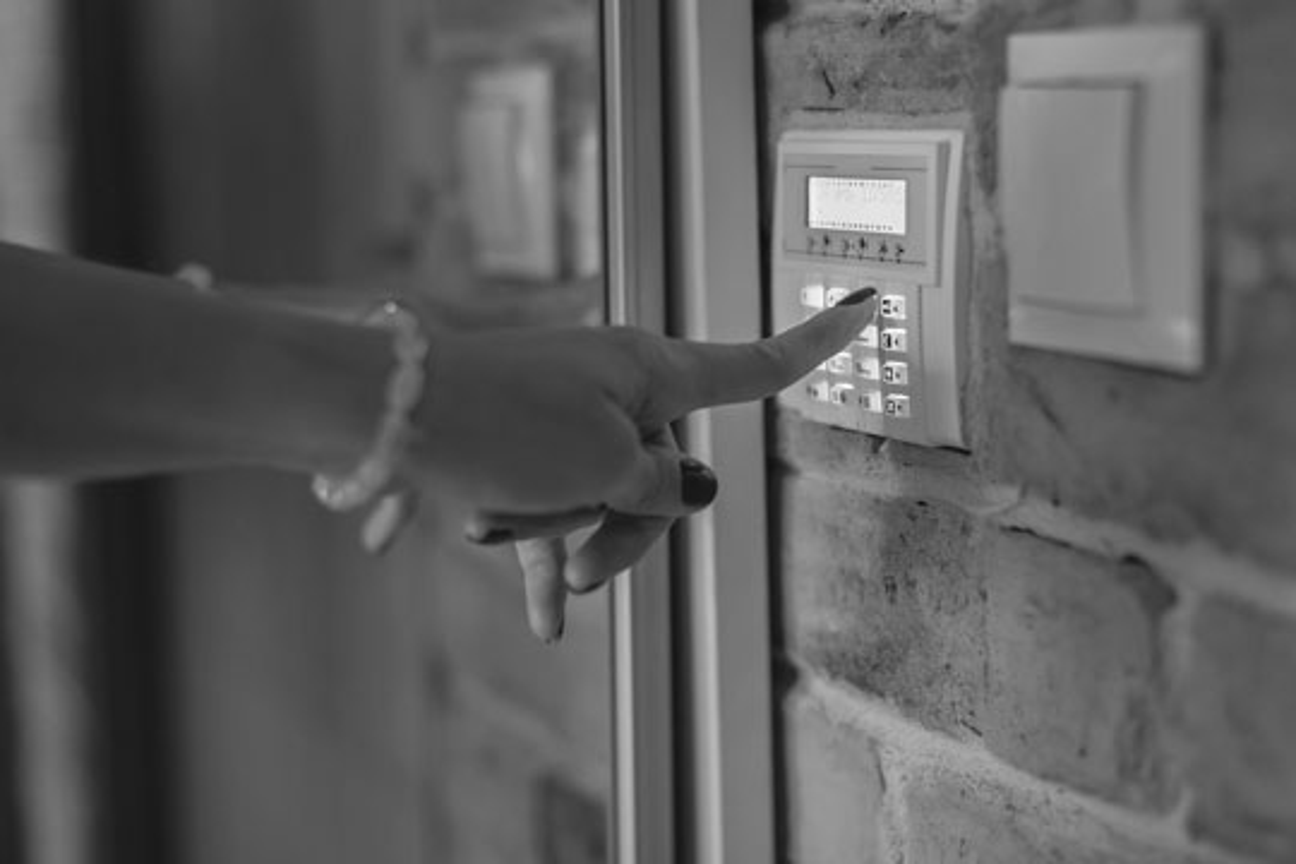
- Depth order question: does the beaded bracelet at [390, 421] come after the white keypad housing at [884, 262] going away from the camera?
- No
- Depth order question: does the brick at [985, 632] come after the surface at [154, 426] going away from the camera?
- Yes
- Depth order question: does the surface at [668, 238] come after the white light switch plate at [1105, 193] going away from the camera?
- Yes
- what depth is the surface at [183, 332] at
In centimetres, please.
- That's 75 cm.
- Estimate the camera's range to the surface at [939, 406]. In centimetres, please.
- The camera is 87 cm from the surface at [939, 406].
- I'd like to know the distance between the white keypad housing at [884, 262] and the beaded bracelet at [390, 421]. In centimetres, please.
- I'd say 21 cm.
